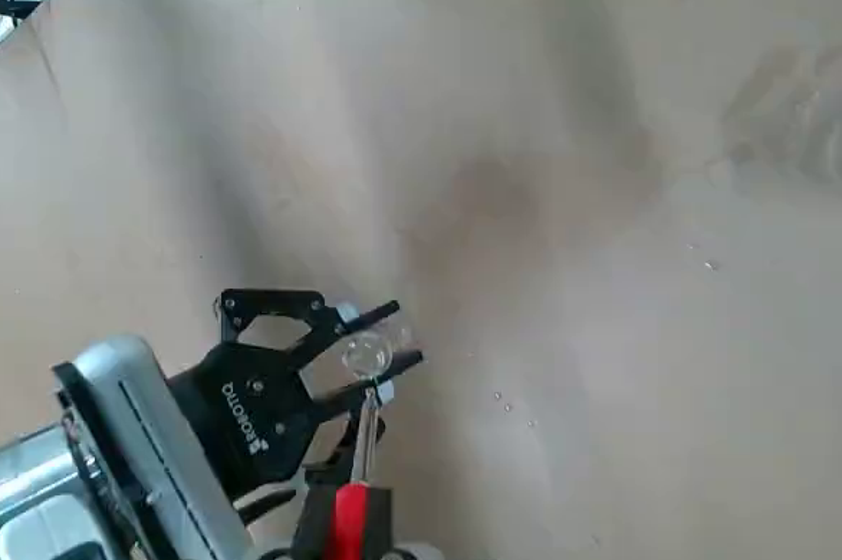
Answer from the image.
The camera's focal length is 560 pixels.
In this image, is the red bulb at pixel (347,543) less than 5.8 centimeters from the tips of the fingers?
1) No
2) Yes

2

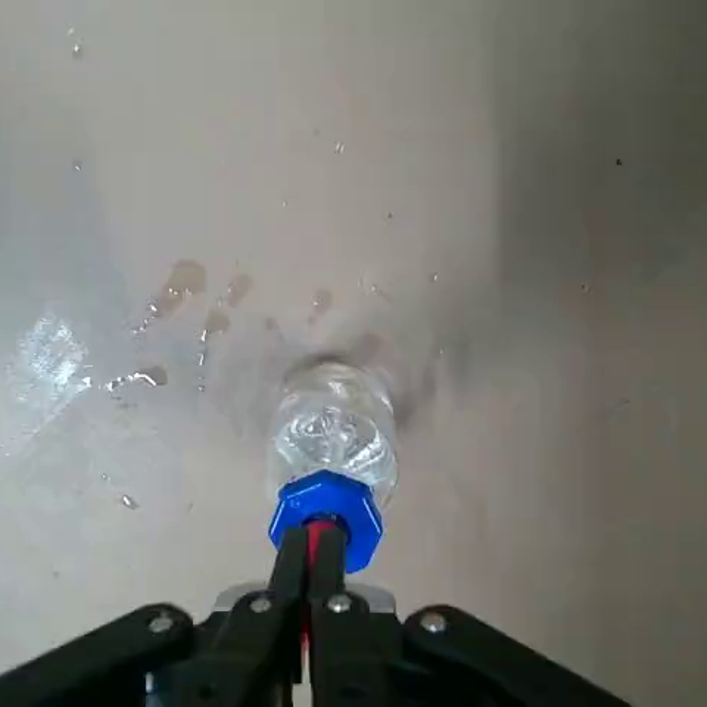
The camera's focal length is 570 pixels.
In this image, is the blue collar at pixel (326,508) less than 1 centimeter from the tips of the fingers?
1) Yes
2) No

2

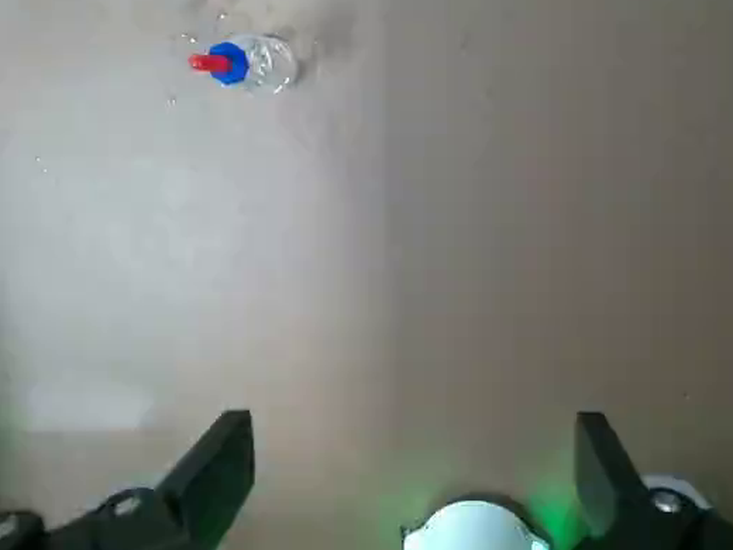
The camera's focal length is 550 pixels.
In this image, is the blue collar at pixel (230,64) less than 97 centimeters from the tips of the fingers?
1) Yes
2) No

1

